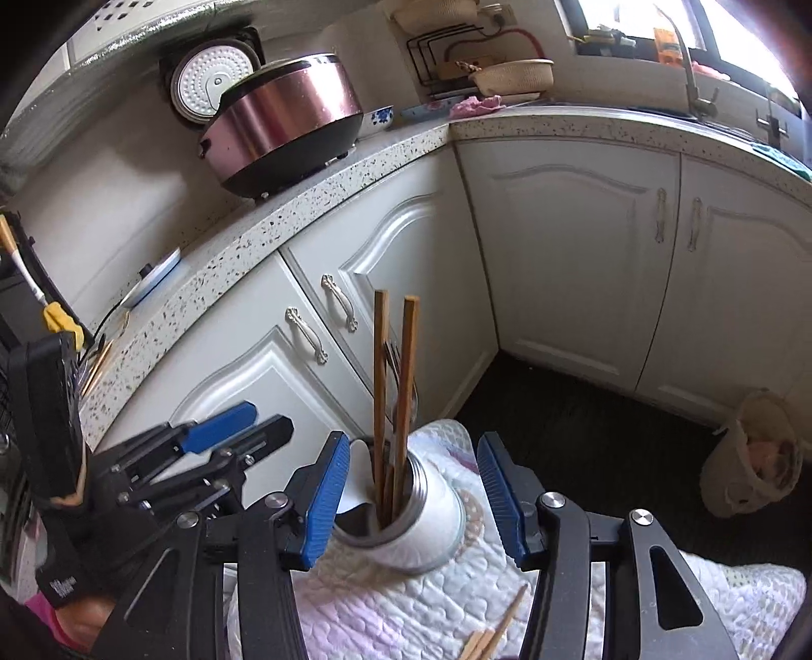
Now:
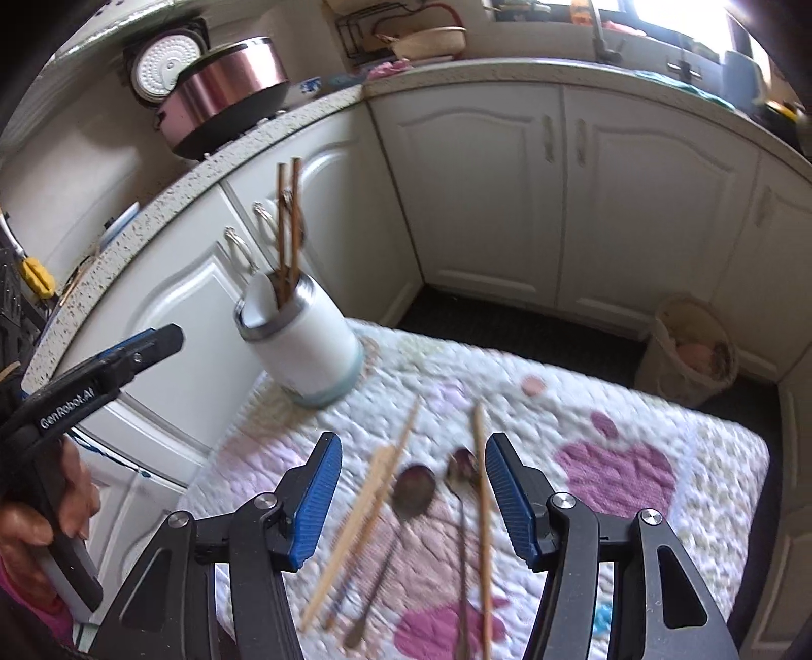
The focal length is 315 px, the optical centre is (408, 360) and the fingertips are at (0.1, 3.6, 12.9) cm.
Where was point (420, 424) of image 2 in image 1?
[523, 611]
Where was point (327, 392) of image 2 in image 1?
[423, 566]
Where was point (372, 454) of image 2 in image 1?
[466, 635]
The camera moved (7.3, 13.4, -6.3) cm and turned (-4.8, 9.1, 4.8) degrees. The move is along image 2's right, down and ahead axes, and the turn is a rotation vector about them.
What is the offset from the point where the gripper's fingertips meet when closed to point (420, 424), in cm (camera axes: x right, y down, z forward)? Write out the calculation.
Same point in image 1: (523, 611)
Lens distortion: too large to triangulate
Estimated depth ≈ 29.1 cm
Right of the camera ≈ 1.1 cm
Down from the camera ≈ 6.1 cm
From the fingertips = (right, down, depth) − fingertips = (1.1, 6.1, 29.1) − (0.1, 3.6, 12.9) = (1.0, 2.5, 16.2) cm
Is that point where the fingertips would close? no
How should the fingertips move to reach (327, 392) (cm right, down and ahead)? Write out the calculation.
Same point in image 1: (423, 566)
Lens distortion: too large to triangulate
Estimated depth ≈ 32.0 cm
Right of the camera ≈ -8.5 cm
Down from the camera ≈ 3.3 cm
From the fingertips = (right, down, depth) − fingertips = (-8.5, 3.3, 32.0) − (0.1, 3.6, 12.9) = (-8.6, -0.3, 19.1) cm
Is that point where the fingertips would close? no
